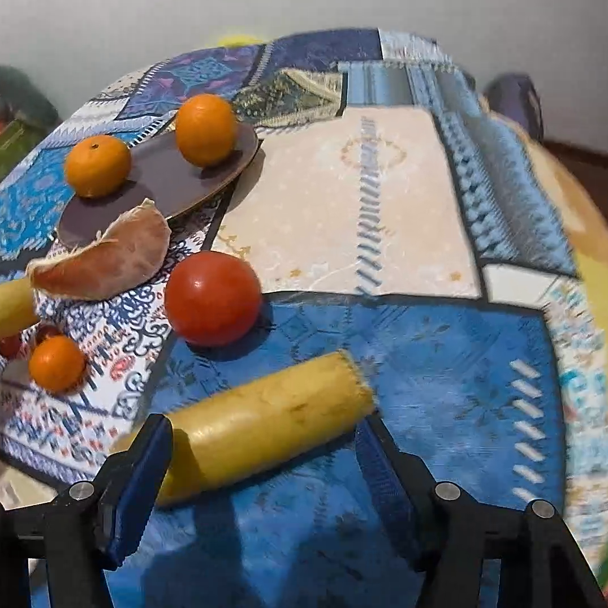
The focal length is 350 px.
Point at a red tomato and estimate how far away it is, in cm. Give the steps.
Location: (214, 295)
Opposite edges: (166, 284), (258, 315)
Apparent size = √((258 - 166)² + (315 - 284)²) = 97 px
Real size ≈ 4.7 cm
Distance from the camera = focal length × real size / apparent size = 350 × 4.7 / 97 = 17.0 cm
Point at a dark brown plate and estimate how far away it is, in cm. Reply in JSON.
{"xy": [163, 177], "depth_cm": 28.8}
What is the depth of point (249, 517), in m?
0.130
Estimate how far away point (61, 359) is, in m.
0.172
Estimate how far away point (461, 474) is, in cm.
12.0
